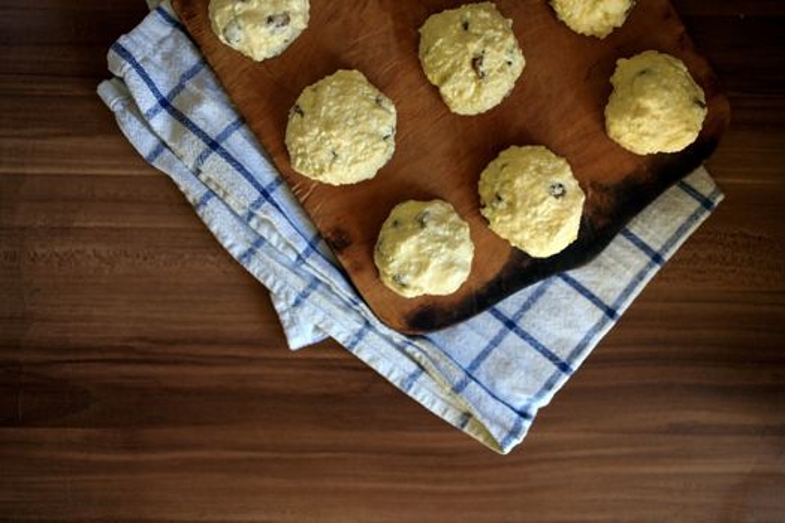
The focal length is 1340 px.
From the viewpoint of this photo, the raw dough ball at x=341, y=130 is 71.0 centimeters away.
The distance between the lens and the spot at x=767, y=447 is 77.7 centimeters.
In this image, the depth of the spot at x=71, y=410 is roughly 76.2 centimeters.
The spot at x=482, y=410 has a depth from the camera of 74.7 centimeters.
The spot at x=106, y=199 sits 75.4 centimeters from the camera.
